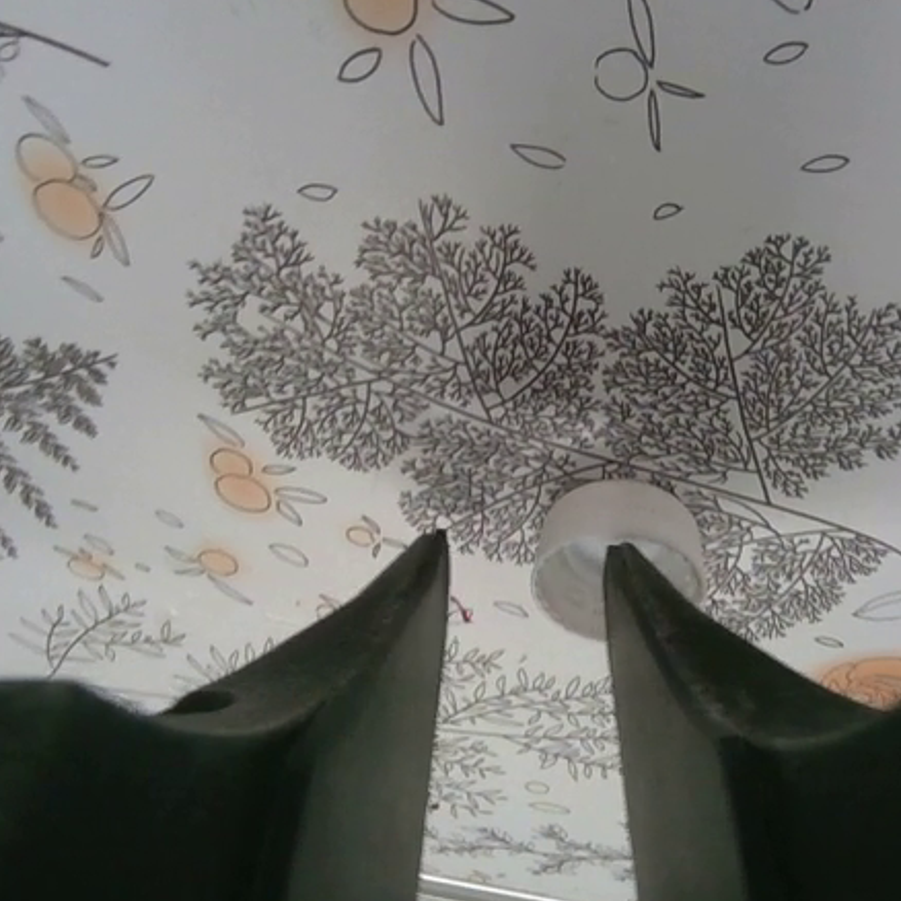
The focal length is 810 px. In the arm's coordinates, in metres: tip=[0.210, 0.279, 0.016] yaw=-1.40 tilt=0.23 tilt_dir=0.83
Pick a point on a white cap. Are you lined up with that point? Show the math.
White cap: at (618, 511)
Going straight down, the gripper lands at: (530, 529)
Offset right in the picture ≈ 0.017 m
Offset up in the picture ≈ 0.008 m
Picture right, in the arm's axes = (cos(yaw), sin(yaw)) = (cos(-1.40), sin(-1.40)) = (0.170, -0.985)
Picture up, in the arm's axes = (-sin(yaw), cos(yaw)) = (0.985, 0.170)
Move = offset right × picture right + offset up × picture up = 0.017 × (0.170, -0.985) + 0.008 × (0.985, 0.170) = (0.011, -0.015) m
Target = tip + move = (0.210, 0.279) + (0.011, -0.015) = (0.221, 0.264) m
Distance to move = √(0.011² + (-0.015)²) = 0.019 m
Lined up (within 0.02 m)? 0.019 < 0.02, so yes
